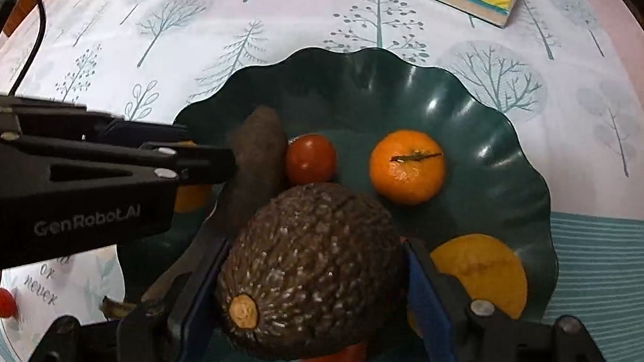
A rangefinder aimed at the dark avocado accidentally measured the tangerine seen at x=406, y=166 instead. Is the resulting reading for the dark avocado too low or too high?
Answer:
too high
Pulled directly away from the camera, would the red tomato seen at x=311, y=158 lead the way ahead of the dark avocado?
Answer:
yes
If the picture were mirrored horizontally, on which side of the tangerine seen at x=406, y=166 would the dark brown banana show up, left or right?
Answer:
right
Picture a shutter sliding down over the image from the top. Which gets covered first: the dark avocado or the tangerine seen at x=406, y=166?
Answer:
the tangerine
